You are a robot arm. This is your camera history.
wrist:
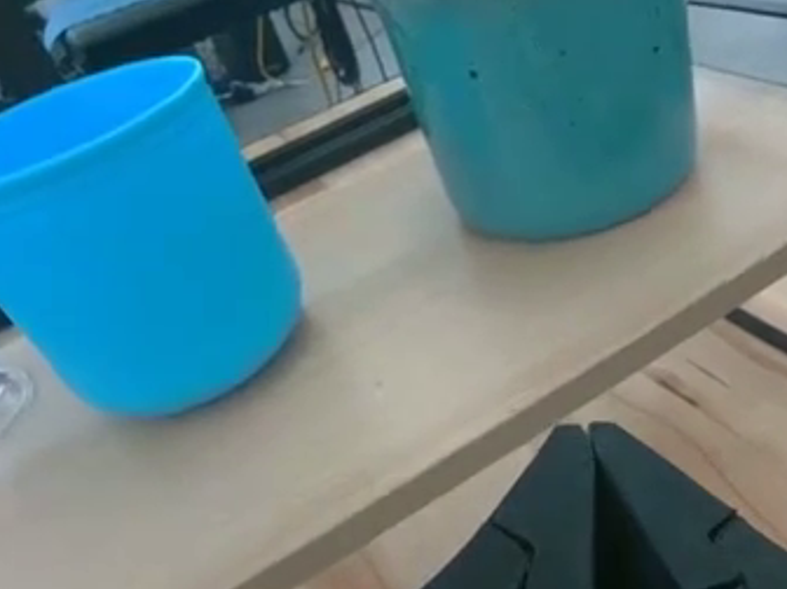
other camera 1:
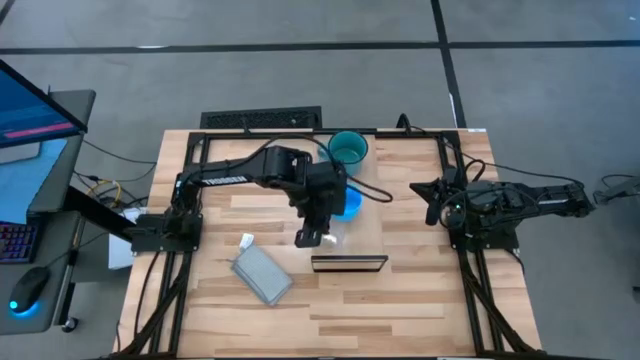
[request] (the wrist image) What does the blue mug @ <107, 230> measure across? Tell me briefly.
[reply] About 0.079 m.
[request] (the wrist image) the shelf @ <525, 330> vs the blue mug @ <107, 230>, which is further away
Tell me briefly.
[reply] The shelf is more distant.
